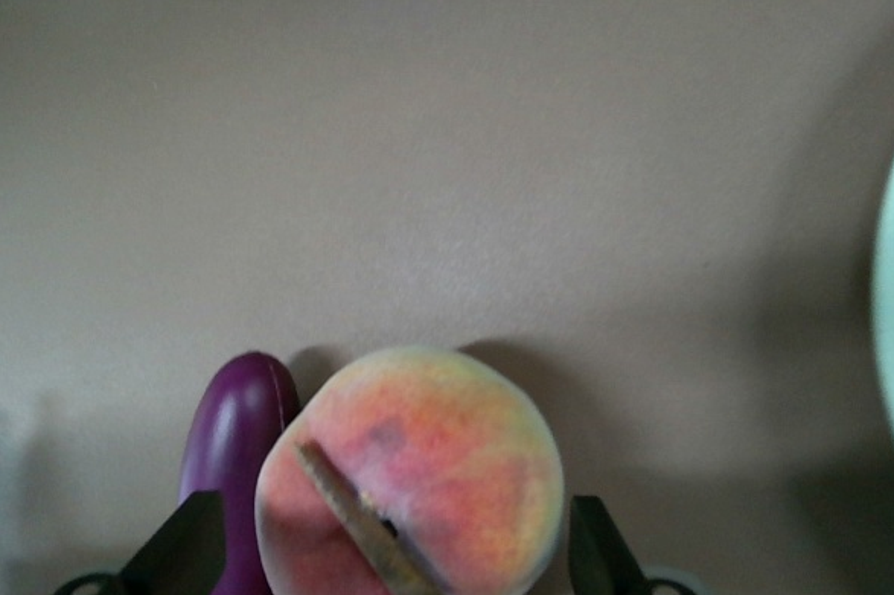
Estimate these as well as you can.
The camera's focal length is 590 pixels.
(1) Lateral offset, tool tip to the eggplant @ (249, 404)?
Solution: 5 cm to the left, roughly.
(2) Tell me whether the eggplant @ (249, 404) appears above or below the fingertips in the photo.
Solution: In the photo, the eggplant @ (249, 404) is above the fingertips.
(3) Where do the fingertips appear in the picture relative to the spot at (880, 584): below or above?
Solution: The fingertips appear above the spot at (880, 584) in the picture.
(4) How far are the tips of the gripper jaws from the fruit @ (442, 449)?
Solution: Distance is 5 cm.
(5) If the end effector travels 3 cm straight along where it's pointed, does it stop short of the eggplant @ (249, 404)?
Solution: No
